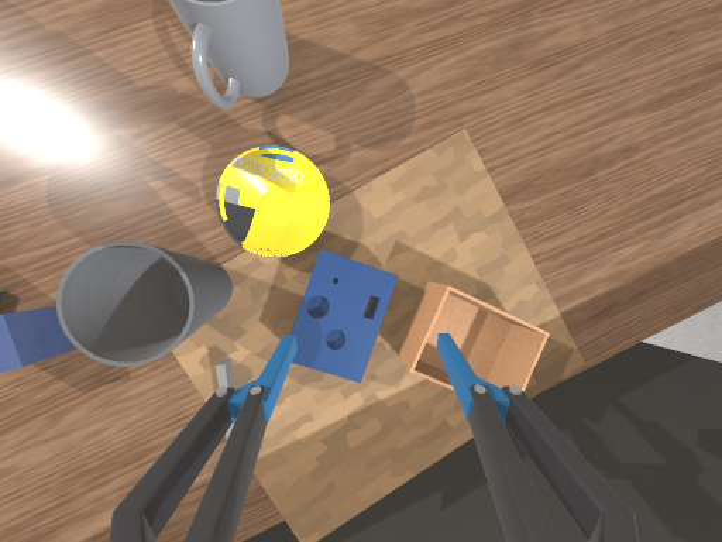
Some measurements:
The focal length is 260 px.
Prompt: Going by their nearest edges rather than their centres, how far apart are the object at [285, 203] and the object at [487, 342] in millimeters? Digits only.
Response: 132

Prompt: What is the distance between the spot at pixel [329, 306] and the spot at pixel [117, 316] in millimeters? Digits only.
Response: 170

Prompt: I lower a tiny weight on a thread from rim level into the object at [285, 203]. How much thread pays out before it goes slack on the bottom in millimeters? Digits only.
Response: 26

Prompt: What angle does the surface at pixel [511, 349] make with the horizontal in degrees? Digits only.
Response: 90

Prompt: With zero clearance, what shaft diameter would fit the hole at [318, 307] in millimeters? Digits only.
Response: 23

